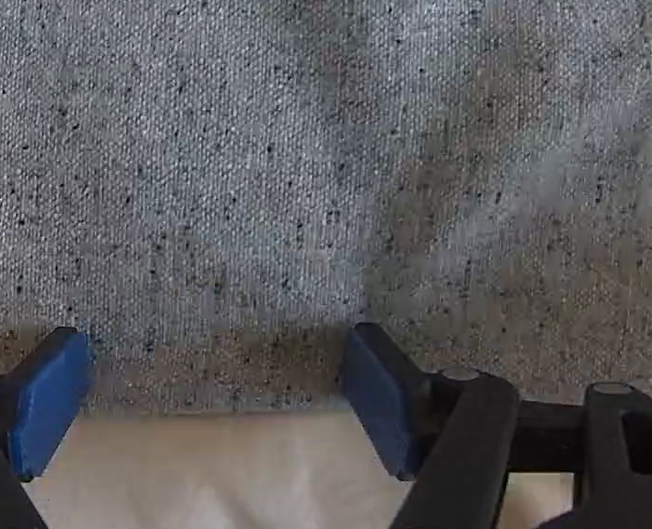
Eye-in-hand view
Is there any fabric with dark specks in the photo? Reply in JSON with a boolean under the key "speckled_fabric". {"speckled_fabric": true}
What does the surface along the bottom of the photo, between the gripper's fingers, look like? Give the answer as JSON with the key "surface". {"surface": "a smooth, plain cream or beige surface"}
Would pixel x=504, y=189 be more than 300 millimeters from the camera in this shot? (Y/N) N
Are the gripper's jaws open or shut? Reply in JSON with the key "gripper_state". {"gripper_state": "open"}
